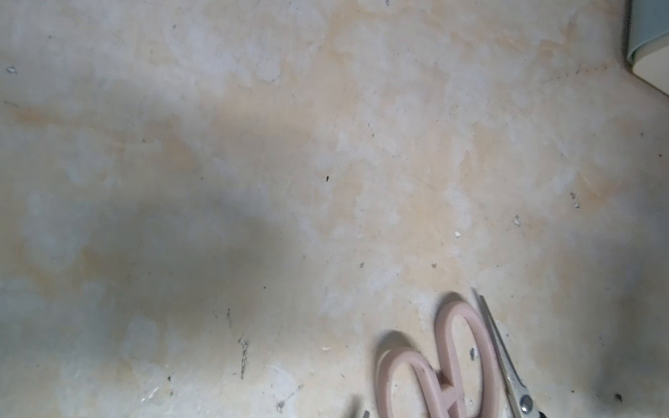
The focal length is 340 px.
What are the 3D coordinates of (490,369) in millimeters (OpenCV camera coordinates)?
(83, 84, 199)

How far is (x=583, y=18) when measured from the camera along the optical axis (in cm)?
28.1

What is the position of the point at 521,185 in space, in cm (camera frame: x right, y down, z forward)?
(11.0, -1.2, 23.3)

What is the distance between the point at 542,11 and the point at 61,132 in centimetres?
29.2

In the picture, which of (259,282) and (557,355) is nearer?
(259,282)

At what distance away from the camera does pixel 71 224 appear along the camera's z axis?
0.382ft

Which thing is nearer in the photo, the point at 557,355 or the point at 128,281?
the point at 128,281

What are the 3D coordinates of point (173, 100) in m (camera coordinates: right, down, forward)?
(-0.072, -0.045, 0.143)

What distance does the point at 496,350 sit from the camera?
0.203 m

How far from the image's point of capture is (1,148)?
4.31 inches

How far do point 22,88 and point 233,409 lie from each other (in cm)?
14.9

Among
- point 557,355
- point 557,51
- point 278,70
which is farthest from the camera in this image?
point 557,51

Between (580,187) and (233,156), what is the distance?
22.8 cm

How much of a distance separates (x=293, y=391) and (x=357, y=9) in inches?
7.30

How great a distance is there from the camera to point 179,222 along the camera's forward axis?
136 mm

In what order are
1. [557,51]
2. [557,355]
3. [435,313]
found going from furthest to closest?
1. [557,51]
2. [557,355]
3. [435,313]

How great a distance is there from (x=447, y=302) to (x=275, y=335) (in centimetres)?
9.9

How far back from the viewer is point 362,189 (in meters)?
0.181

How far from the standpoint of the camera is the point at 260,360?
14.3 centimetres

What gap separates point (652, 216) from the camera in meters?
0.288

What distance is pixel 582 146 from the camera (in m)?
0.264

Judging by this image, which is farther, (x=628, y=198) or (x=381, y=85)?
(x=628, y=198)

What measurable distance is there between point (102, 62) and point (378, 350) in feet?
0.578
